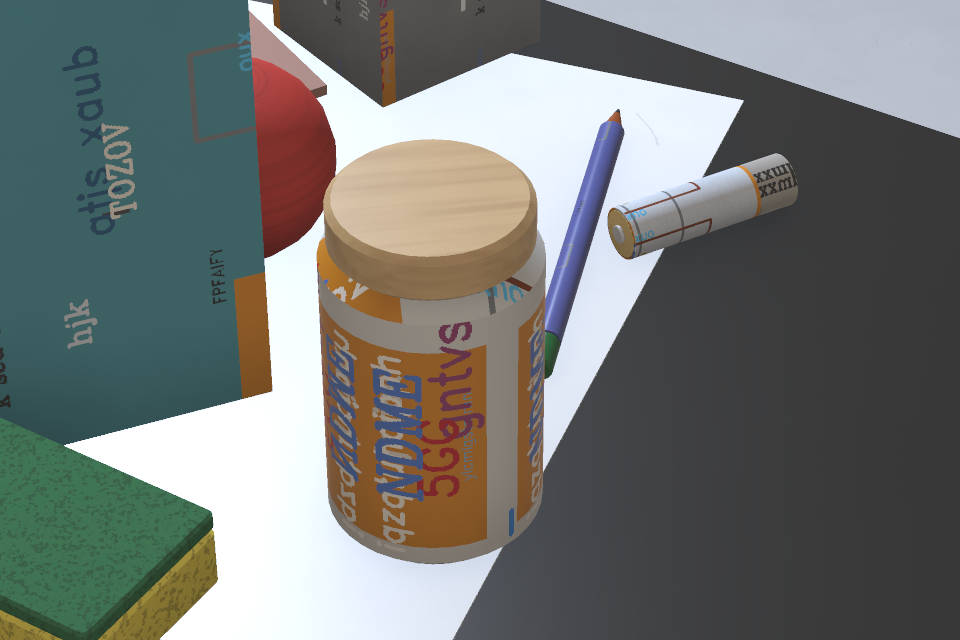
Verify: the pen at (580, 236) has smaller depth from the camera than the jar at (432, 350). Answer: no
Verify: the battery at (702, 206) has smaller depth from the camera than point (499, 419). Answer: no
Verify: point (793, 13) has smaller depth from the camera than point (204, 561). Answer: no
For this image, is point (311, 337) less than 200 centimeters away from the camera? Answer: yes
